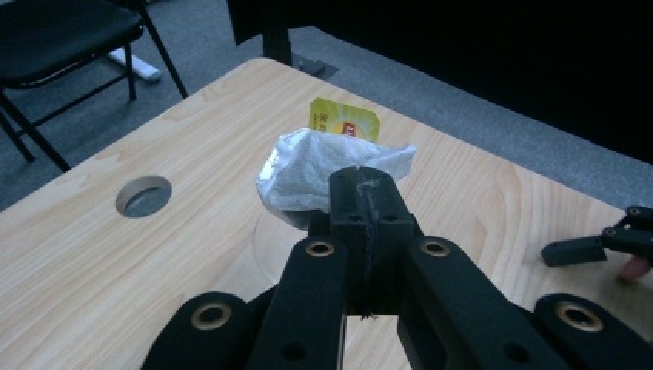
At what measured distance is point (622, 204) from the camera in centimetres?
106.5

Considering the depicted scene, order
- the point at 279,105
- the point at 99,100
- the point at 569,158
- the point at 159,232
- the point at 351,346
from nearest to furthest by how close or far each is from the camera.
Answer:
the point at 351,346
the point at 159,232
the point at 279,105
the point at 569,158
the point at 99,100

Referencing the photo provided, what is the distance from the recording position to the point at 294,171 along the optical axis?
122mm

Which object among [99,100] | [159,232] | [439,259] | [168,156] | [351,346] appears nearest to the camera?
[439,259]

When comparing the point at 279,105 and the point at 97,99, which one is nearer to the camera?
the point at 279,105

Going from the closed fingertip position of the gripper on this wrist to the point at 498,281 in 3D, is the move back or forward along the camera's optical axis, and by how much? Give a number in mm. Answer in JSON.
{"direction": "forward", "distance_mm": 150}

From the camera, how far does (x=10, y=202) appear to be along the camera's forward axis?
1022 millimetres

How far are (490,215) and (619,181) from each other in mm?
1178

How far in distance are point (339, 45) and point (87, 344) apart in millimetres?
1656

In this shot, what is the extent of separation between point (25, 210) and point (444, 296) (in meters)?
0.38

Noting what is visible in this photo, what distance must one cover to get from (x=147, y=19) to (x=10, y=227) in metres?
0.90

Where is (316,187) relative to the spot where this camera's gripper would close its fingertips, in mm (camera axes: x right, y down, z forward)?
(-13, -7, 5)

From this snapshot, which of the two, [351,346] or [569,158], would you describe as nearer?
[351,346]

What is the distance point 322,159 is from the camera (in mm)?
124

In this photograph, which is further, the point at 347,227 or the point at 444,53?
the point at 444,53

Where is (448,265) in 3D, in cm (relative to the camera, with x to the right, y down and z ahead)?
(2.5, 1.7, 6.9)

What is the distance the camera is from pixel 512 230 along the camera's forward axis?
294 mm

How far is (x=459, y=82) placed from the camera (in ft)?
4.01

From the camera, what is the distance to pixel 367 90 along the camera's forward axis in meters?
1.43

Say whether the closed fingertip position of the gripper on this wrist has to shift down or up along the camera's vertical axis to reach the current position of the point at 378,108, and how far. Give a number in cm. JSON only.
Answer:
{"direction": "up", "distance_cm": 10.0}

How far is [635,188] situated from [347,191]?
1.43m

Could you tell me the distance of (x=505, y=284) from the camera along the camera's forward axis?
26.2 centimetres

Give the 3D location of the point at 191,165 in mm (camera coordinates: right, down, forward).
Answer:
(-135, -20, 335)

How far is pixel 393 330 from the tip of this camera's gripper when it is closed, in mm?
161

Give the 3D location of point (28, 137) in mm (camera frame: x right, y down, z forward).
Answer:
(-1068, -170, 1187)

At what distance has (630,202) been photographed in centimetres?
107.1

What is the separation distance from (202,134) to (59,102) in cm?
138.8
